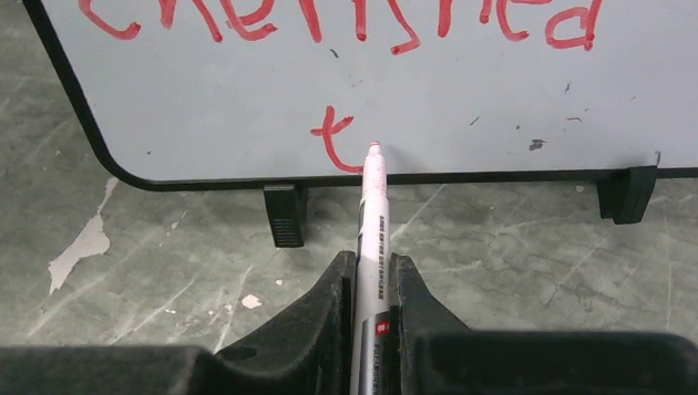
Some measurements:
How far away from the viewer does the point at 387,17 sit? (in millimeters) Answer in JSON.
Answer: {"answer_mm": 160}
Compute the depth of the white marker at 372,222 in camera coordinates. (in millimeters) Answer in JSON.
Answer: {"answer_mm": 150}
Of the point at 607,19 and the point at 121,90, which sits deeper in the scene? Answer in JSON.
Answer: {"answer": "point at 121,90"}
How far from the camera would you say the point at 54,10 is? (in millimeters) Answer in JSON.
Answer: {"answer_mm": 168}
